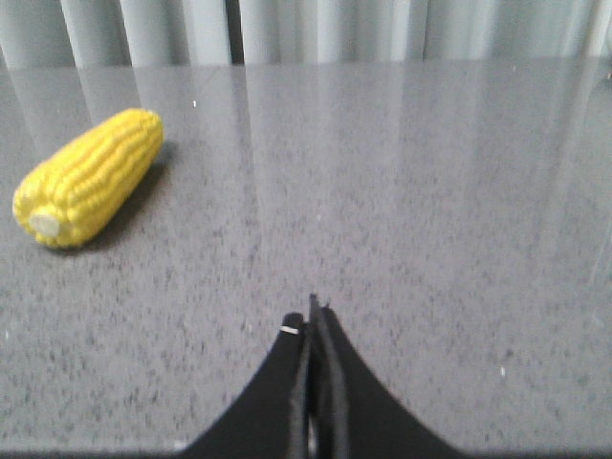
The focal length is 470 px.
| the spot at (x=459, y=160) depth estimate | 0.39 metres |
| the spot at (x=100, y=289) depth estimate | 0.25 metres |
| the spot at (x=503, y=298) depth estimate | 0.24 metres |
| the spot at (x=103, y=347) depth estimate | 0.21 metres |
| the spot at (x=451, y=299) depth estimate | 0.24 metres |
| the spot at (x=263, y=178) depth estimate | 0.37 metres |
